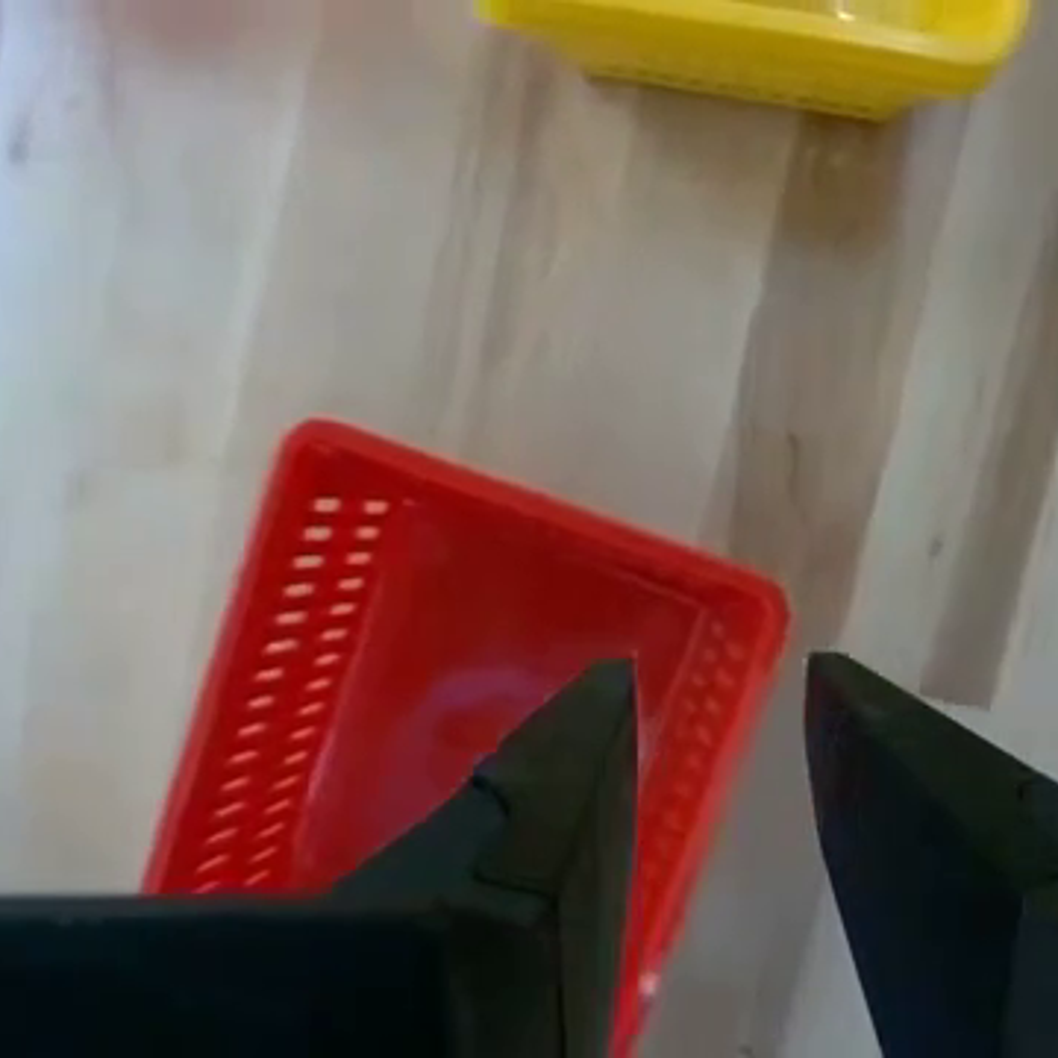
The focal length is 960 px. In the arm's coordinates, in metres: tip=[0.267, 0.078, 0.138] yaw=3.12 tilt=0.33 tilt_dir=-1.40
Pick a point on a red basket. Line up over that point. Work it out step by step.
Red basket: at (439, 592)
Where the gripper would land: (723, 611)
Offset right in the image ≈ -0.077 m
Offset up in the image ≈ 0.001 m
Image right, in the arm's axes = (cos(yaw), sin(yaw)) = (cos(3.12), sin(3.12)) = (-1.000, 0.022)
Image up, in the arm's axes = (-sin(yaw), cos(yaw)) = (-0.022, -1.000)
Move = offset right × image right + offset up × image up = -0.077 × (-1.000, 0.022) + 0.001 × (-0.022, -1.000) = (0.077, -0.003) m
Target = tip + move = (0.267, 0.078) + (0.077, -0.003) = (0.344, 0.075) m
Length of the move = √(0.077² + (-0.003)²) = 0.077 m
Lined up before the move (within 0.02 m)? 0.077 ≥ 0.02, so no
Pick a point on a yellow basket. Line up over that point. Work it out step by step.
Yellow basket: at (844, 57)
Where the gripper would land: (723, 611)
Offset right in the image ≈ 0.026 m
Offset up in the image ≈ 0.119 m
Image right, in the arm's axes = (cos(yaw), sin(yaw)) = (cos(3.12), sin(3.12)) = (-1.000, 0.022)
Image up, in the arm's axes = (-sin(yaw), cos(yaw)) = (-0.022, -1.000)
Move = offset right × image right + offset up × image up = 0.026 × (-1.000, 0.022) + 0.119 × (-0.022, -1.000) = (-0.029, -0.118) m
Target = tip + move = (0.267, 0.078) + (-0.029, -0.118) = (0.238, -0.040) m
Length of the move = √((-0.029)² + (-0.118)²) = 0.122 m
Lined up before the move (within 0.02 m)? 0.122 ≥ 0.02, so no
